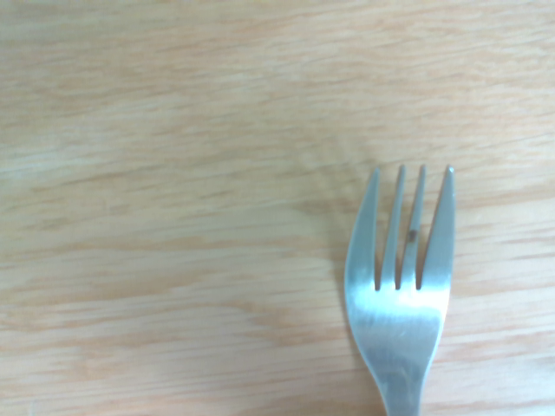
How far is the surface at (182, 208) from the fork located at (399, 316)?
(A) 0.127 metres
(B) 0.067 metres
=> B
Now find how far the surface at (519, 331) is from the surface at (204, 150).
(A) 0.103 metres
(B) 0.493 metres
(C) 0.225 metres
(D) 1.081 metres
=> A
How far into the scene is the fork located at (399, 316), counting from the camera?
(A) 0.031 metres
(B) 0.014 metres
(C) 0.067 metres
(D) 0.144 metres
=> D
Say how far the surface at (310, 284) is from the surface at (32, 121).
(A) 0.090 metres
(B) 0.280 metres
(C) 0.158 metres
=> A
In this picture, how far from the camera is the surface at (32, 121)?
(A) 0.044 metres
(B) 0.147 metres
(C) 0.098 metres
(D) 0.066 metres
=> B
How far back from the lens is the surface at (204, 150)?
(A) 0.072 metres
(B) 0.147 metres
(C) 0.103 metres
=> B
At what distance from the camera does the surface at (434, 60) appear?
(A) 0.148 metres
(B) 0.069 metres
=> A
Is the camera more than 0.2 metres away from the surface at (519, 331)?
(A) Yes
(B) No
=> B
